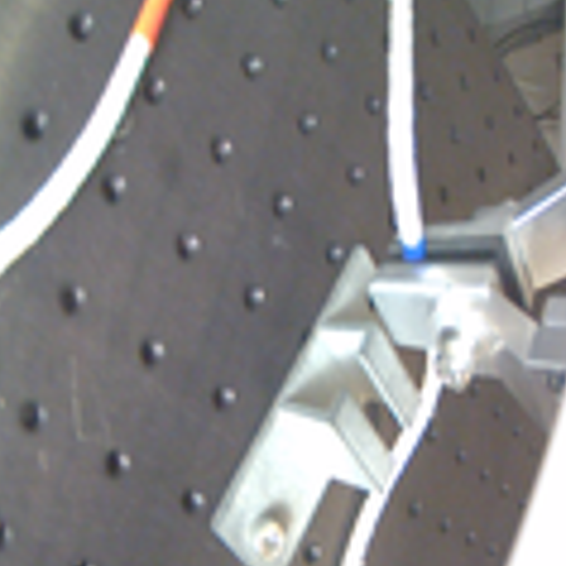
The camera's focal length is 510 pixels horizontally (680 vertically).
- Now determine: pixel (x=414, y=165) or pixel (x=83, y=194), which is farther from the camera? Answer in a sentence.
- Checking pixel (x=414, y=165) against pixel (x=83, y=194), the farther from the camera turns out to be pixel (x=414, y=165).
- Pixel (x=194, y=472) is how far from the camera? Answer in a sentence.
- Pixel (x=194, y=472) lies at roughly 142 mm from the camera.
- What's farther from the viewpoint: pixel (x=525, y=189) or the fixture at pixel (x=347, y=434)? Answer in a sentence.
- Depth comparison of pixel (x=525, y=189) and the fixture at pixel (x=347, y=434): the farther is pixel (x=525, y=189).
